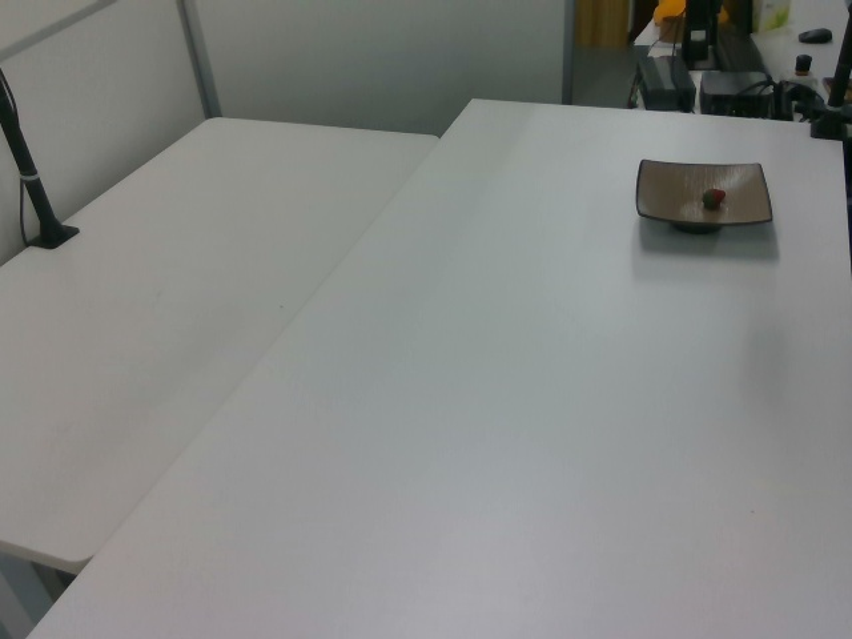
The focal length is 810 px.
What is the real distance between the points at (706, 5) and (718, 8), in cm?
11.4
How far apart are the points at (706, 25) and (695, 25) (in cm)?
1.2
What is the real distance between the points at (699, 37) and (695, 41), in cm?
0.6
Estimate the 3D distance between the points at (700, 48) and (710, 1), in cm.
5.4
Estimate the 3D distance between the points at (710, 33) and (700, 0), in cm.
12.9
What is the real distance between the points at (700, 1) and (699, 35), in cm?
4.3
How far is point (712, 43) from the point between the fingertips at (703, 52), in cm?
4.3
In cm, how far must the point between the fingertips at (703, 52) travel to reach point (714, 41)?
4.4
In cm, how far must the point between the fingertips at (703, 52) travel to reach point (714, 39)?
4.4
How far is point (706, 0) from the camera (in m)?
0.943
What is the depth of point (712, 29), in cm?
106.0
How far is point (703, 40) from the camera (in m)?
0.982
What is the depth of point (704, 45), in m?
0.987
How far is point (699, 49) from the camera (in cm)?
98.5
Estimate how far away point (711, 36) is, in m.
1.064
